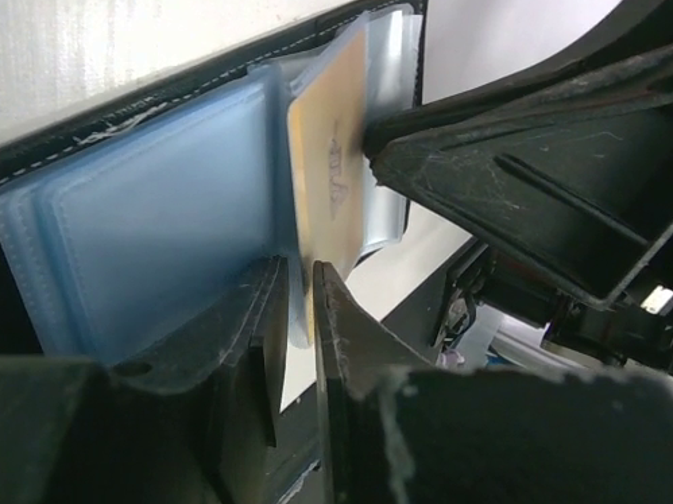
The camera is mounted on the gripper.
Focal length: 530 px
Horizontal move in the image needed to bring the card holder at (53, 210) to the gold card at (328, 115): right.
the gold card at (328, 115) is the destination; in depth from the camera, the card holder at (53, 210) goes farther
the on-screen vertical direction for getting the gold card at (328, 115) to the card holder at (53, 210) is down
